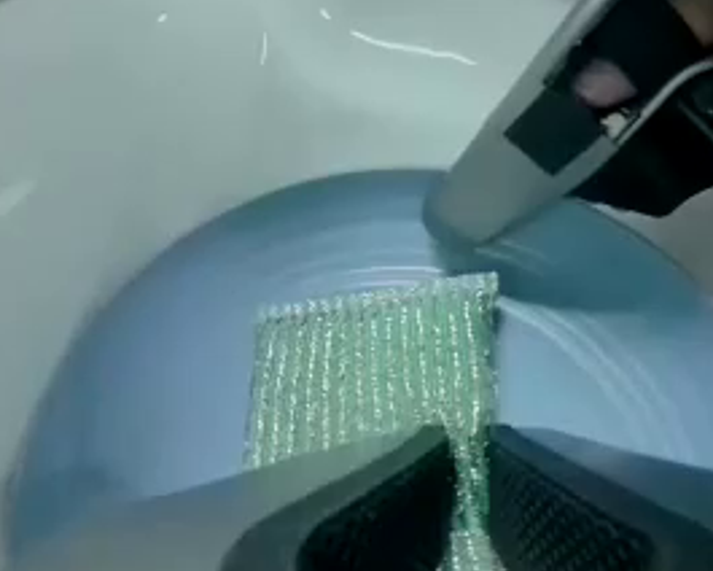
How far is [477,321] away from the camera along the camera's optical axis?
126 mm

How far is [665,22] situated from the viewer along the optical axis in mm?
70

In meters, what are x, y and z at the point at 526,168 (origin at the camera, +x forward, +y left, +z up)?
(0.106, -0.048, 0.034)

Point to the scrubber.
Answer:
(375, 370)

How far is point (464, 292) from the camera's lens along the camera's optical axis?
5.01 inches

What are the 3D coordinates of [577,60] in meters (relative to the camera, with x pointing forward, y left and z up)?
(0.083, -0.055, 0.058)

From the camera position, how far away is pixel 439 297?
0.13m

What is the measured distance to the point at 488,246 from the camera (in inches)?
5.16

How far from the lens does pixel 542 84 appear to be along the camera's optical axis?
0.09 metres

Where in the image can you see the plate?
[135, 359]

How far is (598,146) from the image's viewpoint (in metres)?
0.09

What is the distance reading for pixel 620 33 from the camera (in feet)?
0.25
